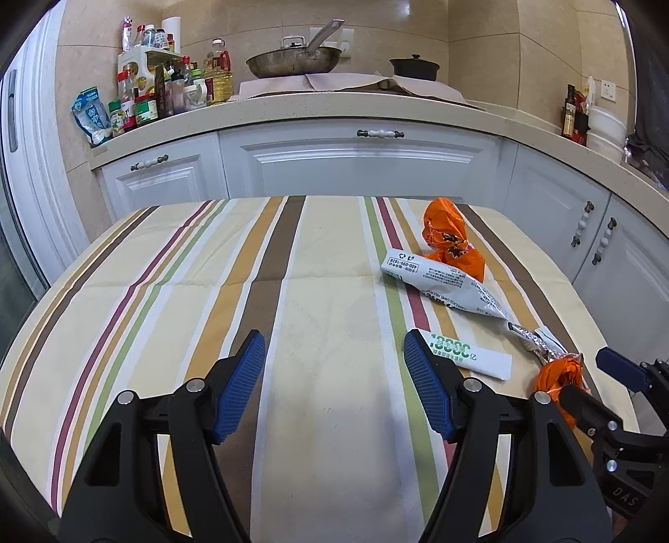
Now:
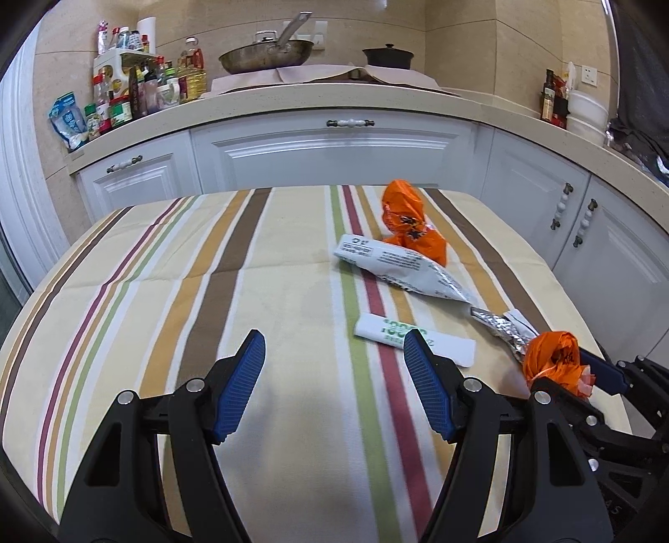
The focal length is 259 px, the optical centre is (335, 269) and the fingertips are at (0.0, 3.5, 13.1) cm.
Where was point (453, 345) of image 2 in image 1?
[491, 359]
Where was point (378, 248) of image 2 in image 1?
[424, 265]
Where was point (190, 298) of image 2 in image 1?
[229, 306]
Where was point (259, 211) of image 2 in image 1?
[295, 219]
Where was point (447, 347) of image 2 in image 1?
[486, 361]
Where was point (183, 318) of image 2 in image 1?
[224, 328]
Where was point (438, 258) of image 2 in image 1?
[478, 276]
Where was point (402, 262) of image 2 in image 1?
[446, 279]
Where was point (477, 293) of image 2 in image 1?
[510, 309]
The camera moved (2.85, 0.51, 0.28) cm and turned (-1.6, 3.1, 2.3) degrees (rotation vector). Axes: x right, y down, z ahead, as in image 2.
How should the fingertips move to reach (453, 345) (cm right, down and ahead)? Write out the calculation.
In image 1: (491, 359)
Lens distortion: too large to triangulate
Depth ≈ 16.4 cm
Right of the camera ≈ 8.3 cm
Down from the camera ≈ 5.3 cm
Offset = (right, down, depth) − fingertips = (8.3, 5.3, 16.4) − (0.0, 3.5, 13.1) = (8.3, 1.8, 3.3) cm
Between the fingers? no
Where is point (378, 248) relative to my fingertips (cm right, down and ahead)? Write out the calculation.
In image 1: (424, 265)
Lens distortion: too large to triangulate
Depth ≈ 21.7 cm
Right of the camera = (x − centre x) × depth / focal length = (378 − 335) × 21.7 / 259 = 3.6 cm
Down from the camera = (y − centre y) × depth / focal length = (248 − 269) × 21.7 / 259 = -1.8 cm
Offset = (right, down, depth) − fingertips = (3.6, -1.8, 21.7) − (0.0, 3.5, 13.1) = (3.6, -5.3, 8.6) cm
Between the fingers? no
